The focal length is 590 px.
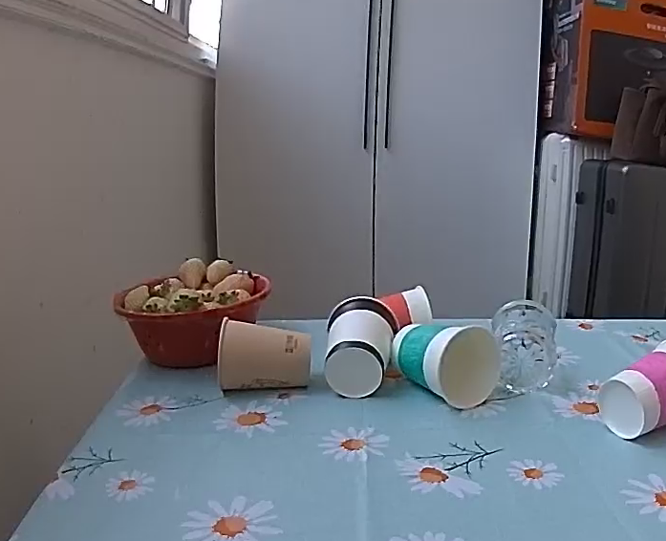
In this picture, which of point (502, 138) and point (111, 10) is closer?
point (111, 10)

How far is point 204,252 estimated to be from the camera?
5.986 ft

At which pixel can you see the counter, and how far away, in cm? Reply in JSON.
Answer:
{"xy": [463, 512], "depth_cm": 35.0}

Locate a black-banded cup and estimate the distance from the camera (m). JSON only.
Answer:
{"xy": [357, 357], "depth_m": 0.522}

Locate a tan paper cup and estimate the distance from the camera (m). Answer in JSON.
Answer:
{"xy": [265, 354], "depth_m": 0.538}

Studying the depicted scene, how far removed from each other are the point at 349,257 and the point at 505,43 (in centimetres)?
83.4

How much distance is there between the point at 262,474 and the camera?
0.411m

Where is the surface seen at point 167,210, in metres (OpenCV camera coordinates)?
(-0.436, -0.168, 1.514)

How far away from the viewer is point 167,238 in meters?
1.508

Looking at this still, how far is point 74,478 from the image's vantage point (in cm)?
41.3

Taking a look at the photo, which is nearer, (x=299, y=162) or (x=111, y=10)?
(x=111, y=10)

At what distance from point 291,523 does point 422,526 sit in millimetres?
84

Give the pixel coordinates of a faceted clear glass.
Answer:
[524,346]

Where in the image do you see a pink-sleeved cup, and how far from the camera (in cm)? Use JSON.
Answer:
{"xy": [657, 386], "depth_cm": 41.3}

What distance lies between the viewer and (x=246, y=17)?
5.676ft

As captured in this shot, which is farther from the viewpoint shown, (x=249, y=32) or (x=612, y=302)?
(x=249, y=32)

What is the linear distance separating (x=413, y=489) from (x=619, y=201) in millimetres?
1158

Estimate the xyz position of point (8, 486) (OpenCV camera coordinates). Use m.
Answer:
(-0.485, 0.270, 0.720)

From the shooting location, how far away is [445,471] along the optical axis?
1.319 ft

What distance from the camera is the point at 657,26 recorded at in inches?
54.08

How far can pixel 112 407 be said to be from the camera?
53.9 cm

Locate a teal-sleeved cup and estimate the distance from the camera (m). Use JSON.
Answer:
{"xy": [447, 362], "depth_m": 0.488}

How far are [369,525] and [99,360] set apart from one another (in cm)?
88.8
